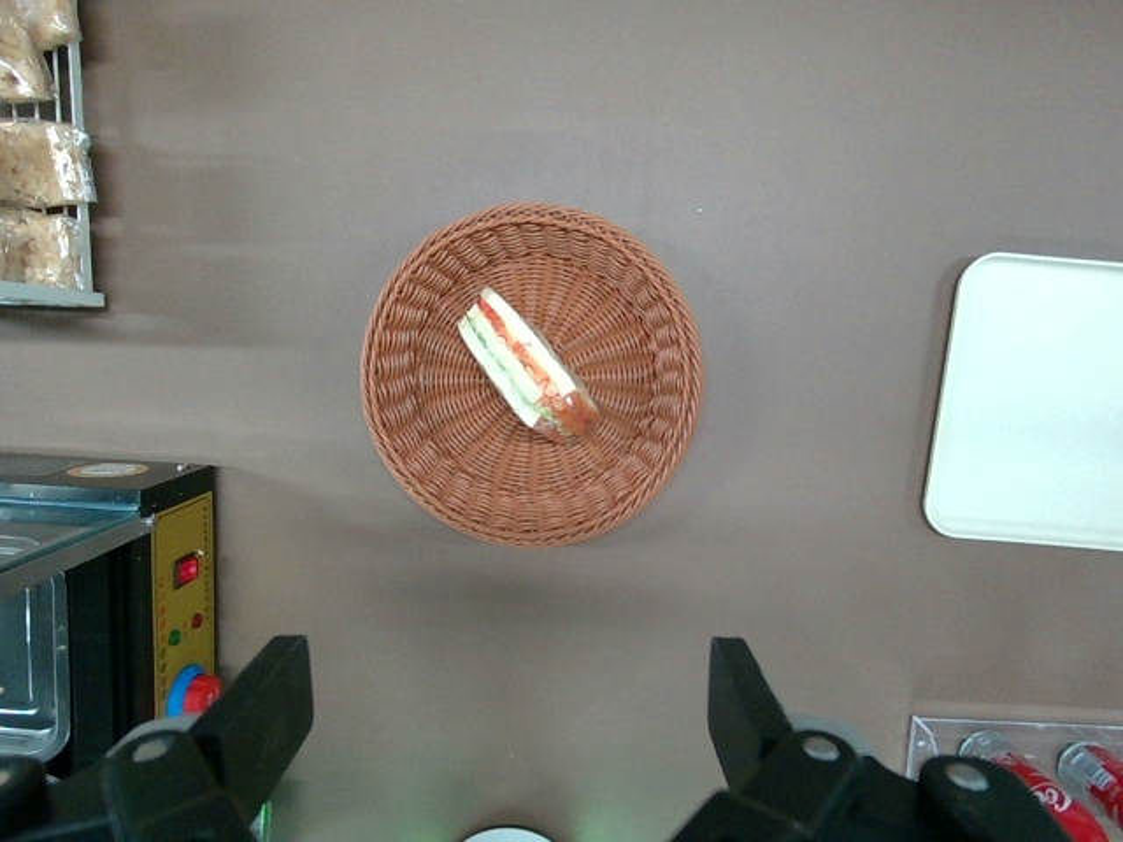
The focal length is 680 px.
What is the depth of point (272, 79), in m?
0.60
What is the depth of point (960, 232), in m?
0.61
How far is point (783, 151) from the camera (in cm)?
60.8
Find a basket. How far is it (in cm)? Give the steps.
Location: (423, 441)
Edge pixels: (360, 376), (702, 376)
Span in pixels = 702 - 360 = 342 px
True span ≈ 29.2 cm
Distance from the camera = focal length × true span / span in pixels = 680 × 29.2 / 342 = 58.1 cm
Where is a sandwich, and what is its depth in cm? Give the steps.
Location: (523, 367)
Edge pixels: (499, 390), (548, 348)
Span in pixels = √((548 - 499)² + (390 - 348)²) = 65 px
True span ≈ 5.1 cm
Distance from the camera = focal length × true span / span in pixels = 680 × 5.1 / 65 = 53.4 cm
